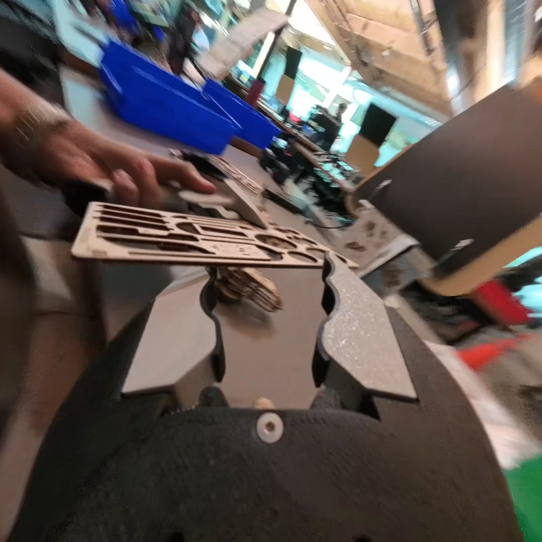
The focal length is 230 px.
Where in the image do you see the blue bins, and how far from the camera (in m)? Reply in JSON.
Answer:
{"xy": [176, 111], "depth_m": 0.530}

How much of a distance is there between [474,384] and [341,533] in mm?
760

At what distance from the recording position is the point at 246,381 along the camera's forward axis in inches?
9.07

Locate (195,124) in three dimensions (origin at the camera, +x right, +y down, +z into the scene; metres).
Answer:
(-0.190, -0.370, 0.574)

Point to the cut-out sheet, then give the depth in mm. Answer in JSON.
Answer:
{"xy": [187, 243], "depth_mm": 115}

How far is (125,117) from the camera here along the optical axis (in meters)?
0.50

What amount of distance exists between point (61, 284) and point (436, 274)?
0.59 metres

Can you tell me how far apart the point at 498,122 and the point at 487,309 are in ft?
4.55

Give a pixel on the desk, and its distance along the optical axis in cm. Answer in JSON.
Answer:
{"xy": [264, 337], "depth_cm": 28.5}

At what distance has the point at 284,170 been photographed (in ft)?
2.73

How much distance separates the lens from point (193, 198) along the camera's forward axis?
0.19 meters

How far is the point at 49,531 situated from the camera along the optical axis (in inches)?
1.55

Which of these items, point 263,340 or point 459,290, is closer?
point 263,340

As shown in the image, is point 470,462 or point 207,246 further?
point 207,246

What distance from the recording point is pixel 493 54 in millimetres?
2849

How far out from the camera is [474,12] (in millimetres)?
2578

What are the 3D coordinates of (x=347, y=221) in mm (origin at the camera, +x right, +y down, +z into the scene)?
(752, -493, 2249)

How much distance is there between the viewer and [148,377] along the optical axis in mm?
64

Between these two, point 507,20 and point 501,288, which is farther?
point 507,20

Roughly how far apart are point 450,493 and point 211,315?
0.244 ft
